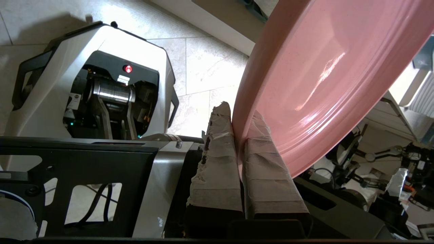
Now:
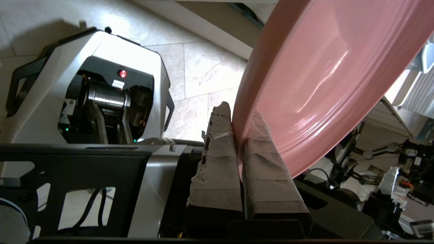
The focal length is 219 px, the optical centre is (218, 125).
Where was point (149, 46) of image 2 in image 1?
[151, 40]
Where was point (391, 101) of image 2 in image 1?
[398, 102]
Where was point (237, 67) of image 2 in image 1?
[240, 63]
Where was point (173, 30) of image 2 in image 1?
[175, 24]
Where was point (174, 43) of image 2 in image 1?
[176, 37]
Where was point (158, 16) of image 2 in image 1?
[161, 8]
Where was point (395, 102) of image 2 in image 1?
[402, 102]
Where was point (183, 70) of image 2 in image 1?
[184, 66]
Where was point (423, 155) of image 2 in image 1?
[427, 159]
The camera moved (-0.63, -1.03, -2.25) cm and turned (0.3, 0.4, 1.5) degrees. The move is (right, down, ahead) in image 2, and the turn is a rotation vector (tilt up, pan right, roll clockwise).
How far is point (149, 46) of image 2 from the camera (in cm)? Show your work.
Same point in image 1: (151, 40)
Lens distortion: small
Without the rotation = (151, 40) rotated by (-0.3, -0.4, -1.5) degrees = (147, 43)
Shift in y = 43 − 46 = -3 px, too small to triangulate
Depth ≈ 108.7 cm
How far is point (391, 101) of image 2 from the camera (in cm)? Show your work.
Same point in image 1: (398, 102)
Lens distortion: small
Without the rotation = (398, 102) rotated by (-0.3, -0.4, -1.5) degrees = (395, 99)
Shift in x = 395 − 391 = 4 px, too small to triangulate
Depth ≈ 86.5 cm
